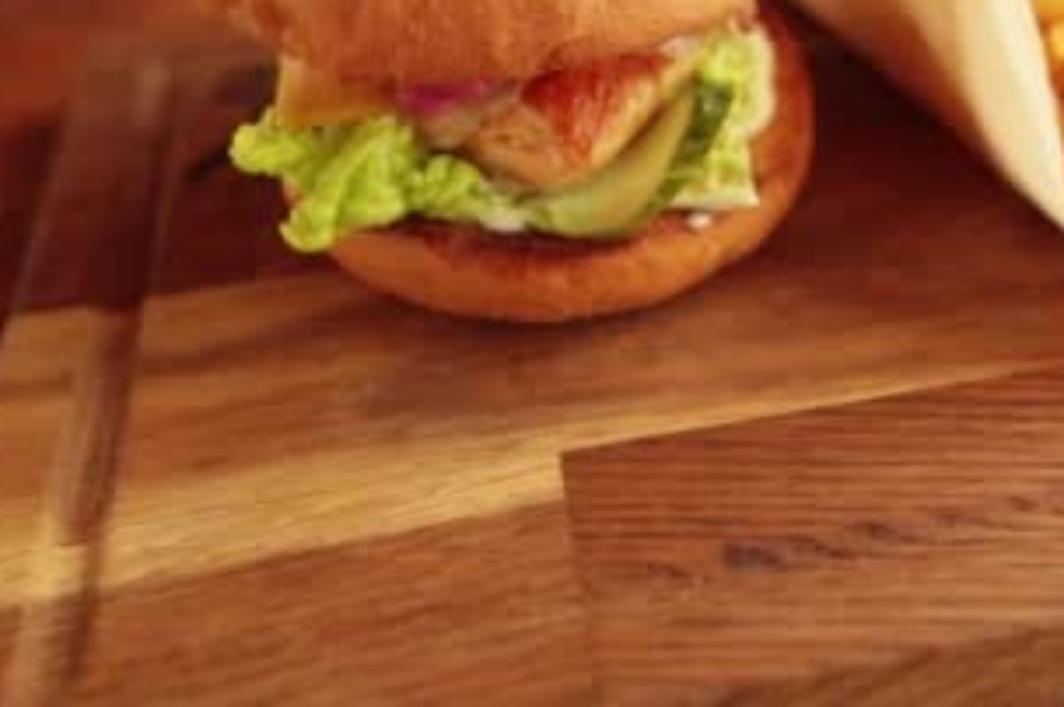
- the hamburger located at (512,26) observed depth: 13.9 inches
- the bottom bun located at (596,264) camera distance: 14.7 inches
